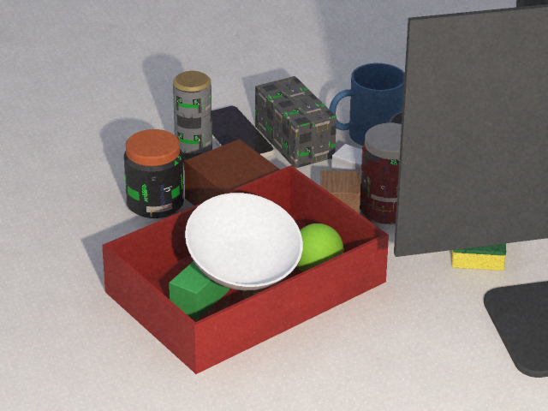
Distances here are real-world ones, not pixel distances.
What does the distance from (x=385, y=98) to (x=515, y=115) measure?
508 mm

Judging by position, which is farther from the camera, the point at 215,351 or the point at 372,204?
the point at 372,204

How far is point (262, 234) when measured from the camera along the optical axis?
6.783 ft

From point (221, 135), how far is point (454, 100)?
0.64 m

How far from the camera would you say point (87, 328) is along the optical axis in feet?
6.60

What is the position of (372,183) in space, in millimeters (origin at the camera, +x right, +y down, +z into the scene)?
(131, -29, 2165)

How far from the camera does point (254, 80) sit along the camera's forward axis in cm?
250.8

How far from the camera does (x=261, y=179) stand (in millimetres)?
2151

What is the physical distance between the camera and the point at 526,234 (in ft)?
6.28

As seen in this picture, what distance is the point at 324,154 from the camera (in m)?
2.32

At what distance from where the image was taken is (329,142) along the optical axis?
231.1 cm

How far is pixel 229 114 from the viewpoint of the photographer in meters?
2.41

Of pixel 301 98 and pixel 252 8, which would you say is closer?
pixel 301 98

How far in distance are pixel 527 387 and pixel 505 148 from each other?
11.70 inches

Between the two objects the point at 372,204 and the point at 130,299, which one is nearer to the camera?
the point at 130,299

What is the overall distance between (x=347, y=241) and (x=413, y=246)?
0.805 ft

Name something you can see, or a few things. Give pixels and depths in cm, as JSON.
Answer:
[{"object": "box", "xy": [194, 291], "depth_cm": 199.9}, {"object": "jar", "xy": [153, 173], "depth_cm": 215.7}]

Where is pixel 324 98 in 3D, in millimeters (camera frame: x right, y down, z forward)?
(76, -163, 2467)
